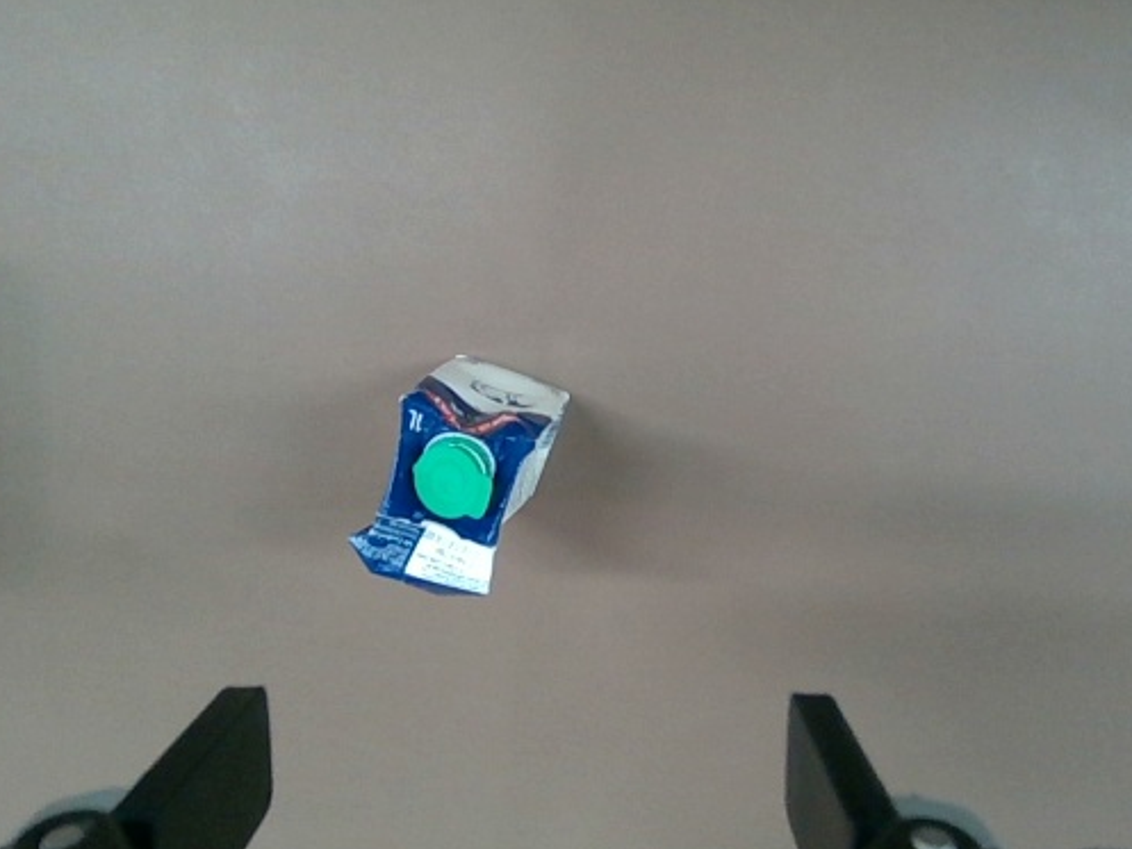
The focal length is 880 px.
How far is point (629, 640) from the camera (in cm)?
56.8
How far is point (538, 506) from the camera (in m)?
0.559
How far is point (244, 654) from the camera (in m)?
0.577
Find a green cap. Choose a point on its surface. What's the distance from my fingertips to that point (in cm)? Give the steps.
Where the fingertips would meet: pixel (537, 715), depth ≈ 16.4 cm
Green cap: pixel (456, 465), depth ≈ 35.9 cm
Forward = object depth - fingertip depth = 35.9 - 16.4 = 19.5 cm
Right of the fingertips ≈ -4.6 cm
Down from the fingertips ≈ -3.1 cm
Distance = √(forward² + right² + down²) = √(19.5² + (-4.6)² + (-3.1)²) = 20.3 cm
